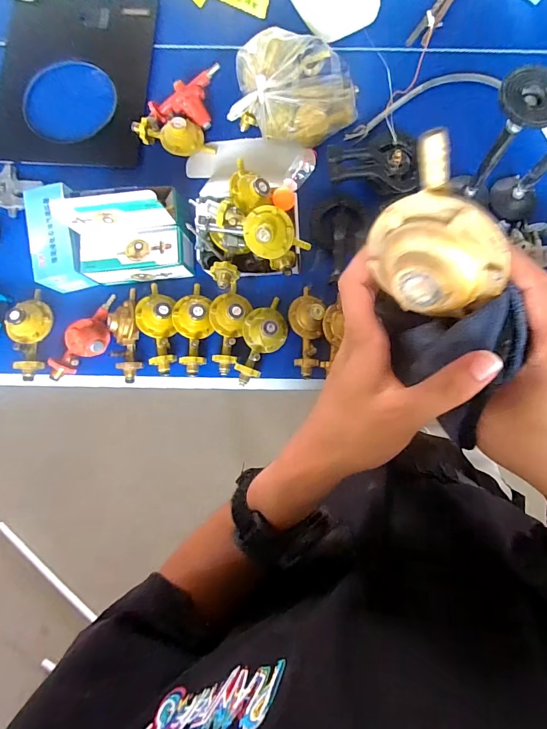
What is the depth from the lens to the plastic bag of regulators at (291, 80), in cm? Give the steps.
Edge pixels: (226, 116), (357, 115)
Actual size across the line of sight ~ 26.2 cm
Apparent size = sqrt((357 - 226)**2 + (116 - 115)**2) = 131 px
Focal length ~ 380 px
Depth = focal length * actual size / apparent size = 380 * 26.2 / 131 = 76.0 cm
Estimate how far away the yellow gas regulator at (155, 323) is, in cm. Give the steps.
Edge pixels: (156, 285), (158, 373)
Actual size across the line of sight ~ 16.4 cm
Apparent size = sqrt((158 - 156)**2 + (373 - 285)**2) = 88 px
Depth = focal length * actual size / apparent size = 380 * 16.4 / 88 = 70.8 cm
